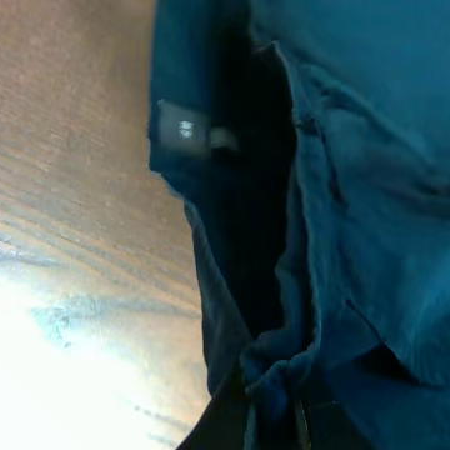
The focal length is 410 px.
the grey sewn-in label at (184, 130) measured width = 0.034 m.
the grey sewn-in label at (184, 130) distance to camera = 0.276 m.
